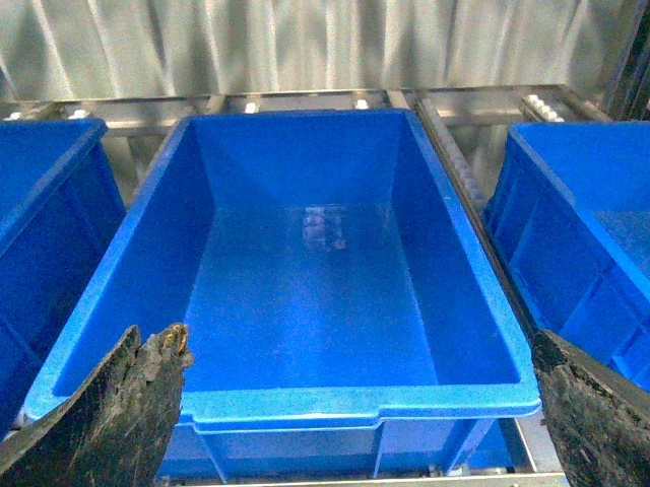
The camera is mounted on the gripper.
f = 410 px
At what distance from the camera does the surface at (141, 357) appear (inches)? about 3.4 inches
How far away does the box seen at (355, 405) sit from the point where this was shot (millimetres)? about 261 millimetres
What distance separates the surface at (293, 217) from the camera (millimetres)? about 727 millimetres
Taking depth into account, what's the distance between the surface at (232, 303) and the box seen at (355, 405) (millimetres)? about 340 millimetres
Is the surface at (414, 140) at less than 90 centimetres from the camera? yep
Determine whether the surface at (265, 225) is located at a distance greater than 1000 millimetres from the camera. nope
